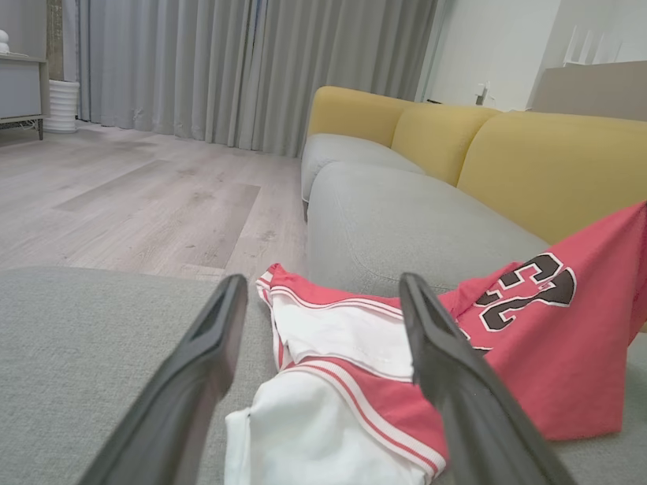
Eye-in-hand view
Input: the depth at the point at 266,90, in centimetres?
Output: 348.0
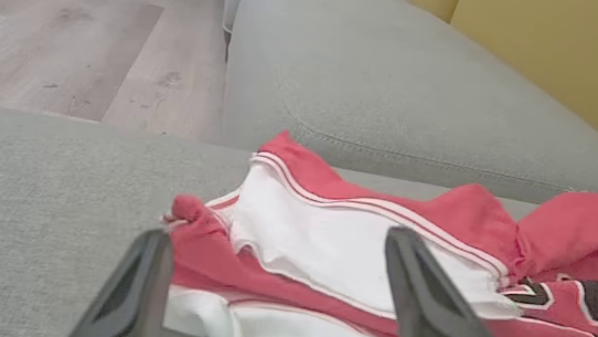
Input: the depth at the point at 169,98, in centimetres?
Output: 141.2
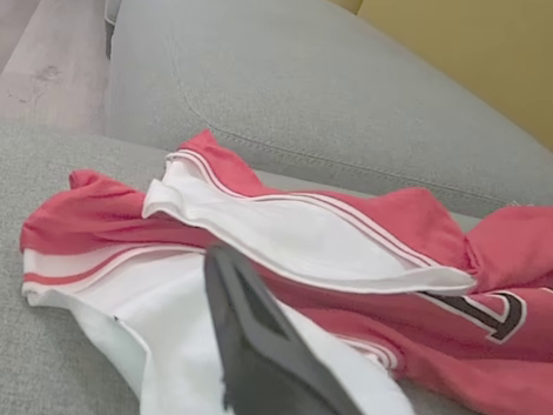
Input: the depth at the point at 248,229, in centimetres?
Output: 24.0
